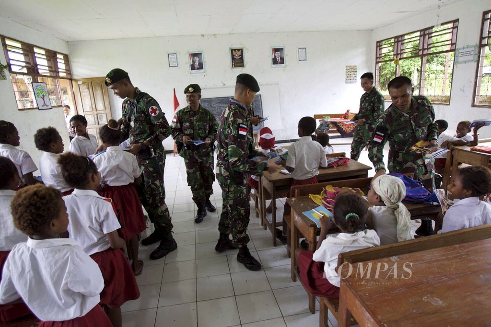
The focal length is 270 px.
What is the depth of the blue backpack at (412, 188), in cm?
196.6
